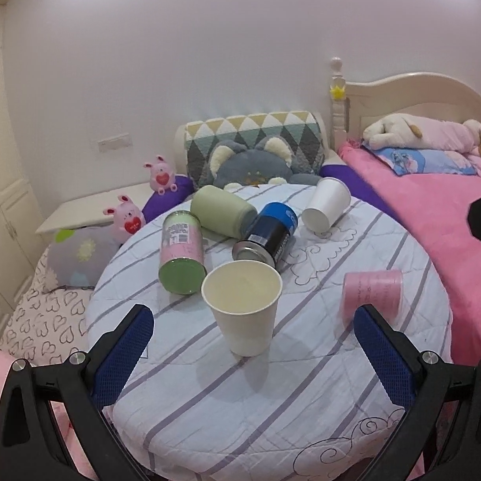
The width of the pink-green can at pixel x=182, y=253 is 6.2 cm.
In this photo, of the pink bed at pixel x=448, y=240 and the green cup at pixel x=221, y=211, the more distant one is the pink bed.
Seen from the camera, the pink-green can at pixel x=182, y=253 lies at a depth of 30.4 cm.
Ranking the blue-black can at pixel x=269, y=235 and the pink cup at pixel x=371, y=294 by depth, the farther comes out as the blue-black can.
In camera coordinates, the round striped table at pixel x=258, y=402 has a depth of 19.8 cm.
